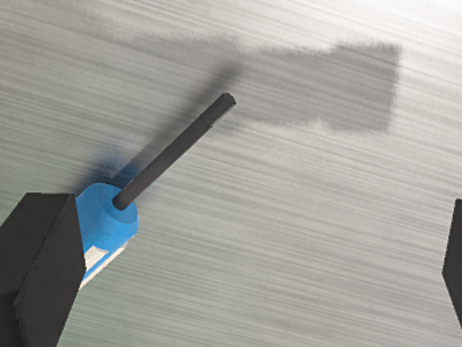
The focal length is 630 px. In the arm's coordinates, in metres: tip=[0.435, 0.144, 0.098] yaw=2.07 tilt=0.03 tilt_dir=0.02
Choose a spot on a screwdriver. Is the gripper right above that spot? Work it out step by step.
Screwdriver: pixel (117, 206)
Where the gripper would land: (271, 67)
Offset right in the image ≈ -0.045 m
Offset up in the image ≈ -0.041 m
Image right, in the arm's axes = (cos(yaw), sin(yaw)) = (cos(2.07), sin(2.07)) = (-0.479, 0.878)
Image up, in the arm's axes = (-sin(yaw), cos(yaw)) = (-0.878, -0.479)
Move = offset right × image right + offset up × image up = -0.045 × (-0.479, 0.878) + (-0.041) × (-0.878, -0.479) = (0.058, -0.020) m
New position = tip + move = (0.435, 0.144) + (0.058, -0.020) = (0.493, 0.124) m
Length of the move = √(0.058² + (-0.020)²) = 0.061 m
Lined up (within 0.02 m)? 0.061 ≥ 0.02, so no
